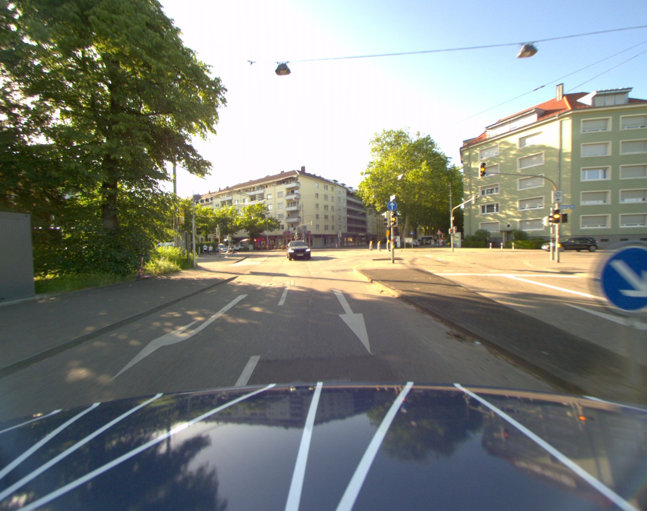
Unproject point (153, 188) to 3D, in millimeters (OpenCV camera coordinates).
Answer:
(-8388, -3301, 12947)

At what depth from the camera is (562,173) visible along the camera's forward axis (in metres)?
33.5

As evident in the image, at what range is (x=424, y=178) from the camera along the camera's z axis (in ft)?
132

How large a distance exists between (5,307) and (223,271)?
10.4 meters

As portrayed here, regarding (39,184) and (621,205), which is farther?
(621,205)

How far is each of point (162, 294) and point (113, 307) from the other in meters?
1.91

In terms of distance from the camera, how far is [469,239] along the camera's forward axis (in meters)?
41.5

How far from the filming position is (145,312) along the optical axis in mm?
6707

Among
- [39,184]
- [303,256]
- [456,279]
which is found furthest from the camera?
[303,256]

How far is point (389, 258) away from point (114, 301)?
519 inches

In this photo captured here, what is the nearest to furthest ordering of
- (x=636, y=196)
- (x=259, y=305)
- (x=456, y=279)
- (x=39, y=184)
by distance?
(x=259, y=305)
(x=456, y=279)
(x=39, y=184)
(x=636, y=196)

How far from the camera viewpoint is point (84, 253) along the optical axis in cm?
1154

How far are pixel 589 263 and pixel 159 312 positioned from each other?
17044 millimetres

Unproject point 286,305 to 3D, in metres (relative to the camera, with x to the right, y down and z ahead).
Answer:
(-0.99, 1.33, 7.19)

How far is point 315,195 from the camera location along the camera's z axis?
67499mm

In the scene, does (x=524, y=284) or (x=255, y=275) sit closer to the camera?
(x=524, y=284)

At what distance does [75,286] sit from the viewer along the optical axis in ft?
31.5

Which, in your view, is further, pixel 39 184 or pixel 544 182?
pixel 544 182

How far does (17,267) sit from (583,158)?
48820 millimetres

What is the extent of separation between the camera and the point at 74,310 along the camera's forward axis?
7.00 m

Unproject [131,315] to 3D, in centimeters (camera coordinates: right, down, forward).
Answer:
(-463, 145, 641)

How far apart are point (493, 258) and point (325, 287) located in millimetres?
11374

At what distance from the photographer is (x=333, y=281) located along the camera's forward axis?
8.95 m
